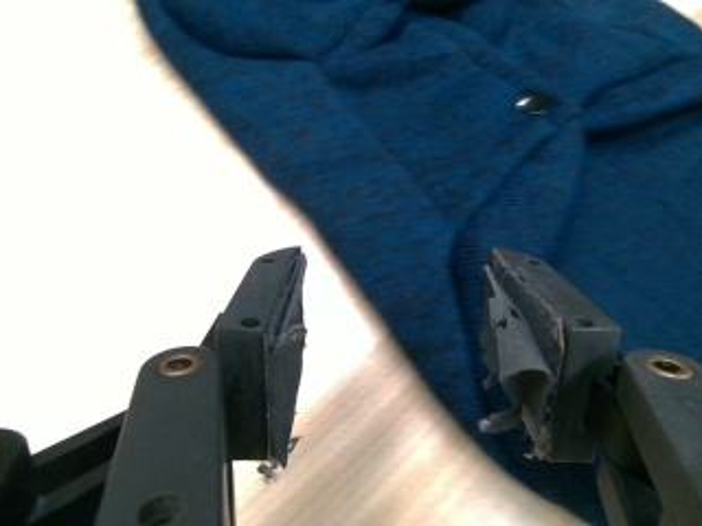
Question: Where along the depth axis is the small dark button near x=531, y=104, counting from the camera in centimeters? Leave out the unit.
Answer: 17.6

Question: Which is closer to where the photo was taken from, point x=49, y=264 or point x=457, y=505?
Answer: point x=457, y=505

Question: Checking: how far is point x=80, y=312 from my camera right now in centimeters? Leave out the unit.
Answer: 13.5

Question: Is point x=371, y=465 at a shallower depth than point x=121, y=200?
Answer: Yes

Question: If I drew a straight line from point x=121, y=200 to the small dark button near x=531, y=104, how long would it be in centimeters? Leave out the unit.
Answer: 14.9

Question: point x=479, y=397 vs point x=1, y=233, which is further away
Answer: point x=1, y=233

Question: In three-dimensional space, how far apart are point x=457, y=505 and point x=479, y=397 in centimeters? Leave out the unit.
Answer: 2.7

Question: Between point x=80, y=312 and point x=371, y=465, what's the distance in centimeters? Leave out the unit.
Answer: 9.1

